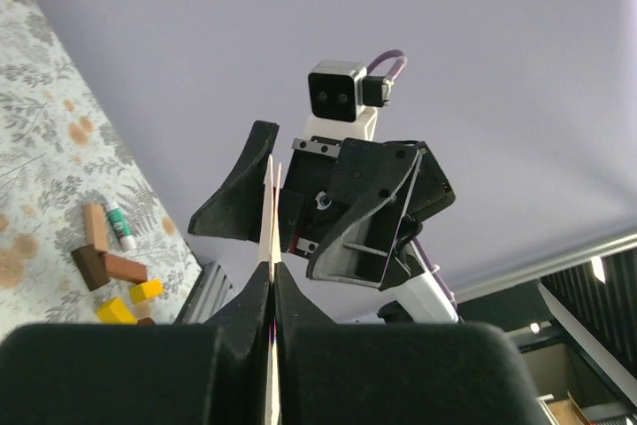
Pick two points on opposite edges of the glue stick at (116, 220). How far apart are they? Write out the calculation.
True size ≈ 8.6 cm
Edges: (108, 202), (131, 249)
Apparent size = √((131 − 108)² + (249 − 202)²) = 52 px
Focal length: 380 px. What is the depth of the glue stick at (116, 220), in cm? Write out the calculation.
Distance = focal length × true size ÷ apparent size = 380 × 8.6 ÷ 52 = 62.8 cm
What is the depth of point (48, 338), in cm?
3.4
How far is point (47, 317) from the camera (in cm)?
43.8
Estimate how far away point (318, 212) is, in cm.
31.1
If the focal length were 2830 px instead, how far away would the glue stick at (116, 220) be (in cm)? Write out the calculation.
Distance = focal length × true size ÷ apparent size = 2830 × 8.6 ÷ 52 = 468.0 cm
